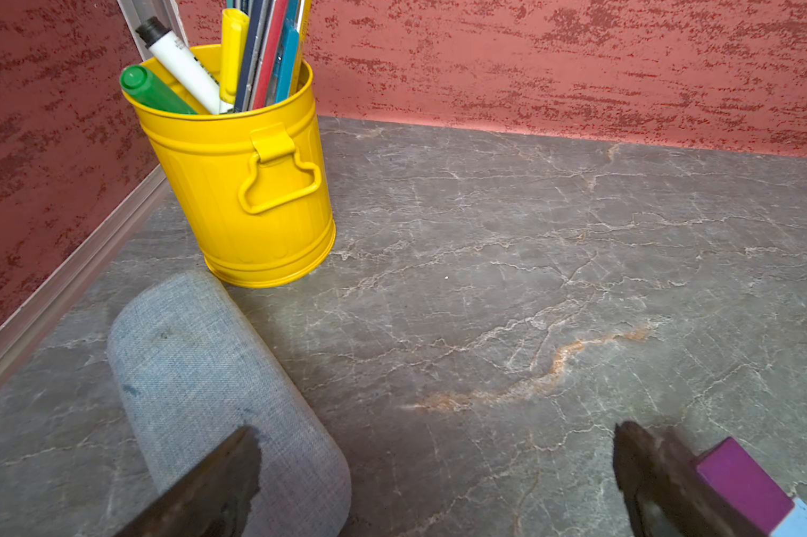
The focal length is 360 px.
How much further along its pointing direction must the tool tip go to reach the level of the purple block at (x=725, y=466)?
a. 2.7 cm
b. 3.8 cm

b. 3.8 cm

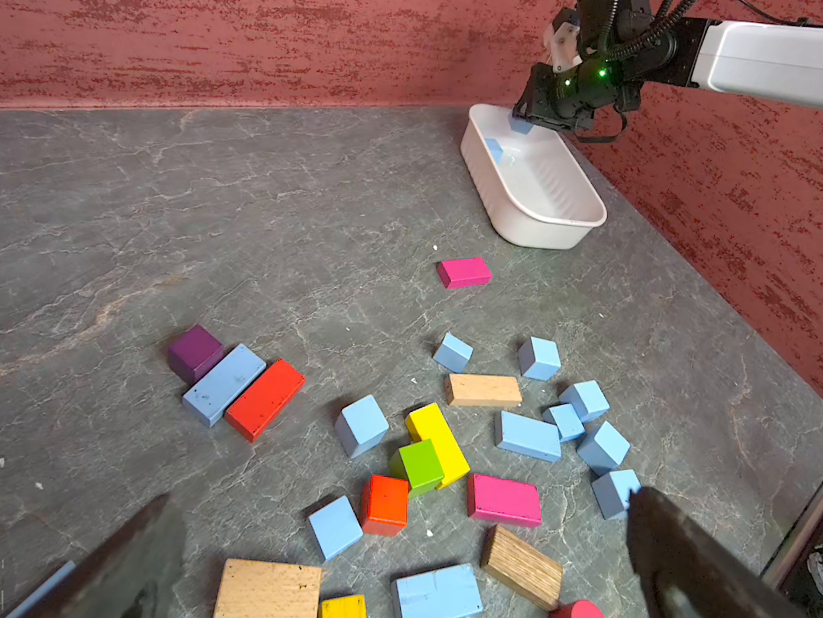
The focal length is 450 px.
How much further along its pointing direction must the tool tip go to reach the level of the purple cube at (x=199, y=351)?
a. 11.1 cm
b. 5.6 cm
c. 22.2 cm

c. 22.2 cm

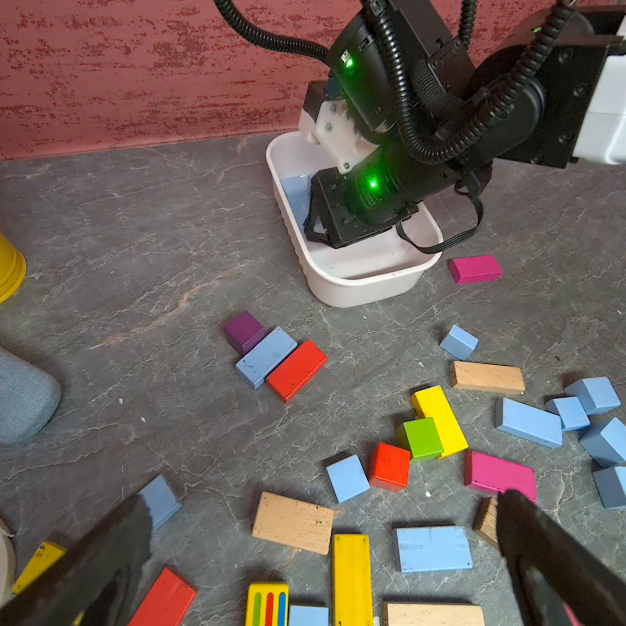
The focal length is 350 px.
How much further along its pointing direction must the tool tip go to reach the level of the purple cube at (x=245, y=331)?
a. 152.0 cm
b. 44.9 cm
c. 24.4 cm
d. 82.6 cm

c. 24.4 cm

